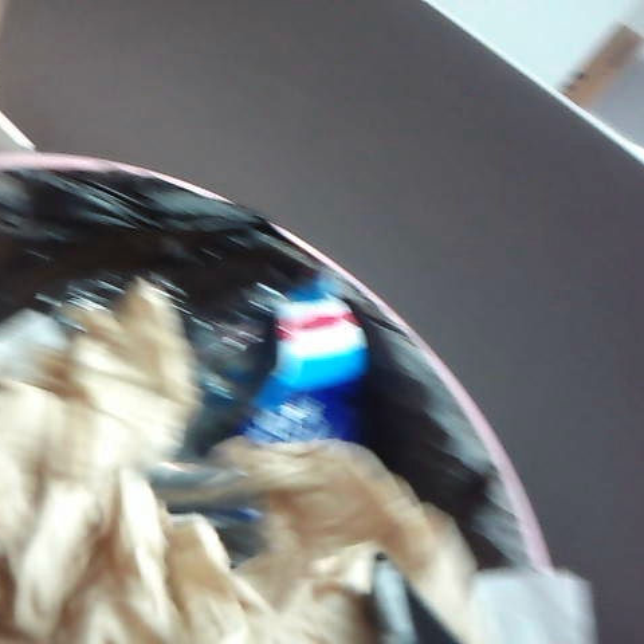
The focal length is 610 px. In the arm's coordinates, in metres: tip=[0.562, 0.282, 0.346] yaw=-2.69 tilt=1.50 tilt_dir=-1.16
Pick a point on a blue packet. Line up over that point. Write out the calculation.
Blue packet: pixel (314, 364)
Where the gripper would land: (119, 635)
Gap right in the image ≈ 0.056 m
Gap up in the image ≈ 0.113 m
Image right, in the arm's axes = (cos(yaw), sin(yaw)) = (cos(-2.69), sin(-2.69)) = (-0.900, -0.436)
Image up, in the arm's axes = (-sin(yaw), cos(yaw)) = (0.436, -0.900)
Move = gap right × image right + gap up × image up = 0.056 × (-0.900, -0.436) + 0.113 × (0.436, -0.900) = (-0.001, -0.126) m
Target = tip + move = (0.562, 0.282) + (-0.001, -0.126) = (0.561, 0.156) m
Distance to move = √((-0.001)² + (-0.126)²) = 0.126 m
Lined up already (within 0.02 m)? 0.126 ≥ 0.02, so no
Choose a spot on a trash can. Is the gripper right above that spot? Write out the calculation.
Trash can: pixel (428, 377)
Where the gripper would land: (119, 635)
Gap right in the image ≈ 0.108 m
Gap up in the image ≈ 0.129 m
Image right, in the arm's axes = (cos(yaw), sin(yaw)) = (cos(-2.69), sin(-2.69)) = (-0.900, -0.436)
Image up, in the arm's axes = (-sin(yaw), cos(yaw)) = (0.436, -0.900)
Move = gap right × image right + gap up × image up = 0.108 × (-0.900, -0.436) + 0.129 × (0.436, -0.900) = (-0.041, -0.163) m
Target = tip + move = (0.562, 0.282) + (-0.041, -0.163) = (0.521, 0.119) m
Distance to move = √((-0.041)² + (-0.163)²) = 0.168 m
Lined up (within 0.02 m)? 0.168 ≥ 0.02, so no
